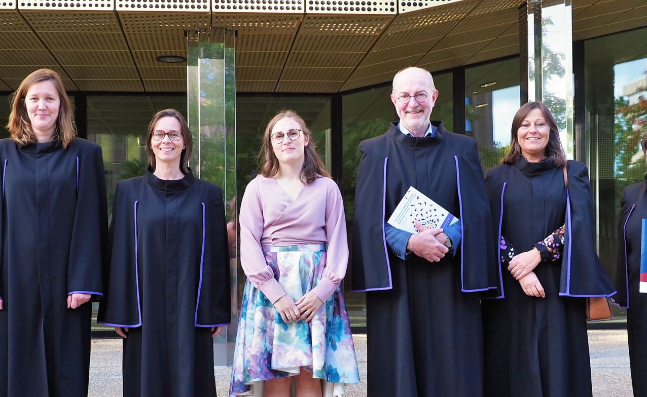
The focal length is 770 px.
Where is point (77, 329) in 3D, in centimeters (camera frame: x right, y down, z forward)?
(-121, 65, 372)

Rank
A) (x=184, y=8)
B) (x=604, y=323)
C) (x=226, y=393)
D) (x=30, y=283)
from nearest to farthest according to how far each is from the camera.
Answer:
1. (x=30, y=283)
2. (x=226, y=393)
3. (x=184, y=8)
4. (x=604, y=323)

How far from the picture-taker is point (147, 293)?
378cm

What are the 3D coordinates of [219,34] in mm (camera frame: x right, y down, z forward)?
(-888, -1395, 6597)

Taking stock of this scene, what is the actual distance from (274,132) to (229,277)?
2.66 ft

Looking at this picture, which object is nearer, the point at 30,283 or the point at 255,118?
the point at 30,283

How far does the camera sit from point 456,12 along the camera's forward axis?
6681 mm

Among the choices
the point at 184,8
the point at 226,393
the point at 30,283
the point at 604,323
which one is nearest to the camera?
the point at 30,283

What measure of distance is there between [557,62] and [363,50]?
1.86 metres

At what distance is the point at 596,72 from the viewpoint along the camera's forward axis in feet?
29.9

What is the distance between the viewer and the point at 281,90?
9.39 meters

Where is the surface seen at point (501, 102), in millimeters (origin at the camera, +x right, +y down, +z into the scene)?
(2061, -1109, 9172)

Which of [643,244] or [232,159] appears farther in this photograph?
[232,159]

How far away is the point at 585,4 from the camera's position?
7.23 m

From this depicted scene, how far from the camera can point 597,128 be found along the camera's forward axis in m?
9.19

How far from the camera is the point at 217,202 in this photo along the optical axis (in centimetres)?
396

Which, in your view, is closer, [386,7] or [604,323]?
[386,7]

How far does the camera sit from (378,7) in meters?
6.26

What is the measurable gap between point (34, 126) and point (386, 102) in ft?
20.9

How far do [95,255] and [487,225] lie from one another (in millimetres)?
1961

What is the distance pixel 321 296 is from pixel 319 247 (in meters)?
0.27

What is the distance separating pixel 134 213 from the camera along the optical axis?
3832 mm

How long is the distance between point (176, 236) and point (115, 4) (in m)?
2.90
